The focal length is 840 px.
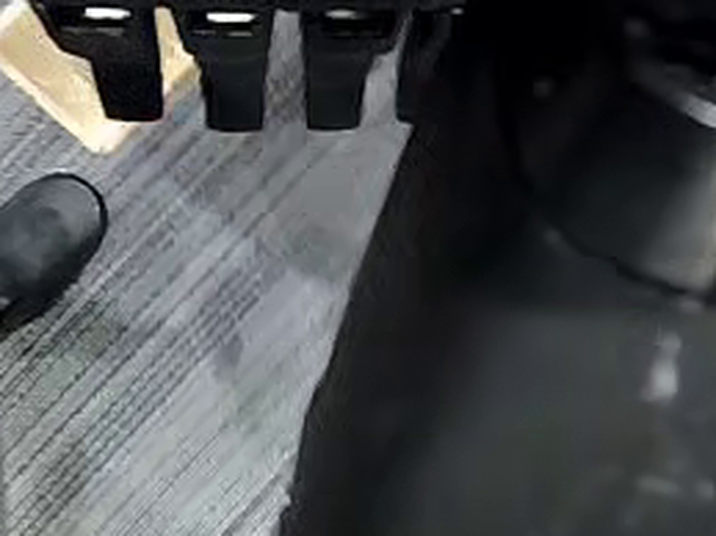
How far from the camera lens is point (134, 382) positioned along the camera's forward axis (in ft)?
2.011

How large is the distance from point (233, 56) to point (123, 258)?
0.474 meters

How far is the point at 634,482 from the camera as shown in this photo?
63mm

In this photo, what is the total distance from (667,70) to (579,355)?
0.065 ft

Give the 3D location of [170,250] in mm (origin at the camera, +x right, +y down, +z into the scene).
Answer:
(-139, -13, 616)

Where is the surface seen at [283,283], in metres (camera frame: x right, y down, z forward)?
(-0.056, 0.012, 0.638)

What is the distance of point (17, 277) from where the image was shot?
1.829 feet

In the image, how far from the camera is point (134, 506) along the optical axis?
616 millimetres

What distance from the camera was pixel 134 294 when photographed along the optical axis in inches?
24.04

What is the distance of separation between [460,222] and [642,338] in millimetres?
15

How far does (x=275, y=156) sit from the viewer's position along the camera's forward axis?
2.076 ft

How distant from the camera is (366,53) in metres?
0.162

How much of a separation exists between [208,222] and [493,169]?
57.7cm

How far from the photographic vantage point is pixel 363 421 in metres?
0.070

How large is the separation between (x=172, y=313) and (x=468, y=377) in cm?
57.5

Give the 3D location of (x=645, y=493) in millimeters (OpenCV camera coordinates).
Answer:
(21, 17, 64)

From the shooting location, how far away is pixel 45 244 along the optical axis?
568mm
